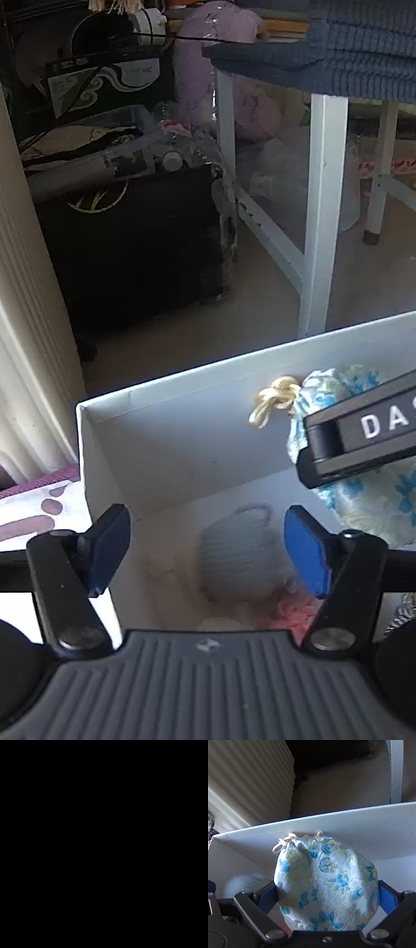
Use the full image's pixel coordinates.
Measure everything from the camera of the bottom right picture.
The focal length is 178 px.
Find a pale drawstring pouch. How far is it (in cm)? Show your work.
Position in the image: (325, 878)
Edges: (274, 882), (377, 880)
Apparent size = √((377 - 274)² + (882 - 880)²) = 103 px
Actual size ≈ 7.4 cm
Depth = focal length × actual size / apparent size = 178 × 7.4 / 103 = 12.8 cm
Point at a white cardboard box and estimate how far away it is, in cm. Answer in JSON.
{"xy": [373, 826], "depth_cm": 15.8}
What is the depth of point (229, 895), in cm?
19.1
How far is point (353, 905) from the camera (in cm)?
11.2
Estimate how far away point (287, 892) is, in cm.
11.7
